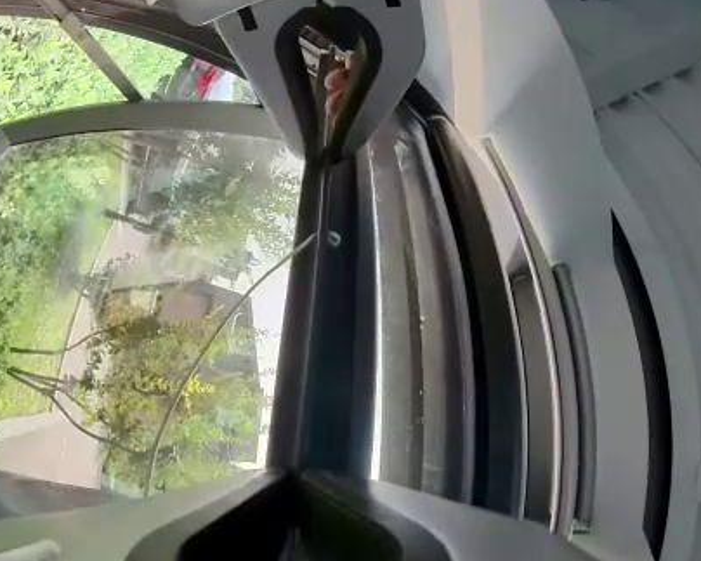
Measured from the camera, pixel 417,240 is 0.325 meters away.
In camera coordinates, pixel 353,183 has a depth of 0.173 meters.
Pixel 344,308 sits 0.133 meters from the camera.
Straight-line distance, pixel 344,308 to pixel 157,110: 0.474 meters.
